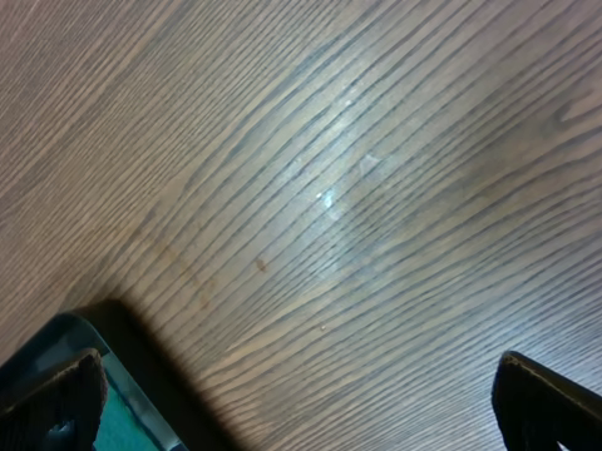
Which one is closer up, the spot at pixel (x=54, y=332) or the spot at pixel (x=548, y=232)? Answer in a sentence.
The spot at pixel (x=548, y=232) is closest.
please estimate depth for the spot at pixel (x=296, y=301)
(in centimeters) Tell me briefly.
About 28.9 centimeters.
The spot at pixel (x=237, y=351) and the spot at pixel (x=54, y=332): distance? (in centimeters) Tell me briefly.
~14.4 centimeters
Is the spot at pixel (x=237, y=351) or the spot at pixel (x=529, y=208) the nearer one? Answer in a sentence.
I'd say the spot at pixel (x=529, y=208).
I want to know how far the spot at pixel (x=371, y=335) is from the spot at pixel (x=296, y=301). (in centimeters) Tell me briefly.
Roughly 5.7 centimeters.
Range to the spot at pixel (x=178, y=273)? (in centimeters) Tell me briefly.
30.9 centimeters from the camera.
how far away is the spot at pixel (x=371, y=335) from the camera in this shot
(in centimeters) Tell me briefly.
Around 28.0 centimeters.
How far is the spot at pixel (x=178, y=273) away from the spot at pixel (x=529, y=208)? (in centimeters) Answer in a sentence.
The distance is about 24.3 centimeters.
